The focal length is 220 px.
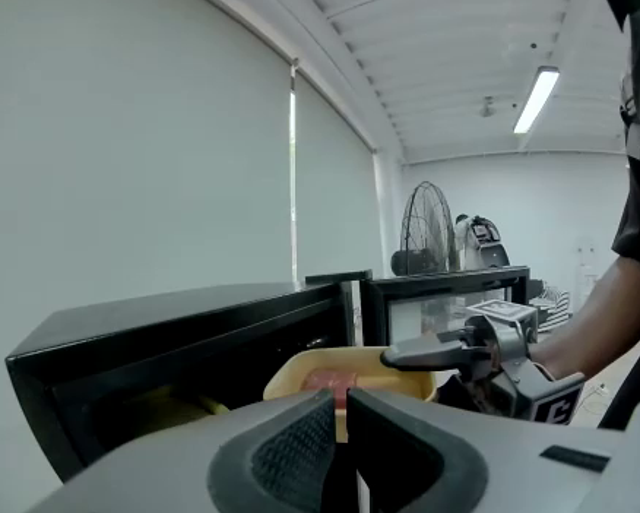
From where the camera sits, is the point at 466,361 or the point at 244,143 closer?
the point at 466,361

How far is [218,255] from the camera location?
0.912m

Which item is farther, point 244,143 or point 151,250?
point 244,143

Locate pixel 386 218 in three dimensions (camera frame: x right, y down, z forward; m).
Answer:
(0.858, -0.508, 2.785)

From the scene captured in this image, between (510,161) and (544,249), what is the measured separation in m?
1.478

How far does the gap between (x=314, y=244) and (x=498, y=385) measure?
4.696ft

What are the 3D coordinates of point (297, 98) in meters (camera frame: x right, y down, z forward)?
(-0.174, -1.117, 1.407)

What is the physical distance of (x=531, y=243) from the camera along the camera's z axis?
8.196 ft

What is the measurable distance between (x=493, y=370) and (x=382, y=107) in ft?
9.564

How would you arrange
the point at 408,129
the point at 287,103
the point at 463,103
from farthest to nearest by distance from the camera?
the point at 408,129 > the point at 463,103 > the point at 287,103

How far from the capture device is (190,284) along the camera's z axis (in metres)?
0.795

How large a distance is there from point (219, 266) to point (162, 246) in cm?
25.6

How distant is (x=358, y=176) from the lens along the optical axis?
229.0 cm

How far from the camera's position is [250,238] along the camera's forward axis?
106.6cm

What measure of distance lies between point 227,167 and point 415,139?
3.127 meters

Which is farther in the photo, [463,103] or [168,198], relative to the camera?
[463,103]

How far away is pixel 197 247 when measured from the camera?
2.727ft

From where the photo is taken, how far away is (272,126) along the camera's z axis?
1.212 meters

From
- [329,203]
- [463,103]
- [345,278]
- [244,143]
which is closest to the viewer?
[345,278]

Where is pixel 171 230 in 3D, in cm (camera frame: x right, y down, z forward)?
(-54.3, -10.6, 74.0)

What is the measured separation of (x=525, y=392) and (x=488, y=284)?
30.3 centimetres

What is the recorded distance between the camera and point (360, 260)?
2.190 meters

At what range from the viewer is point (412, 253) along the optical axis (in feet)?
3.292
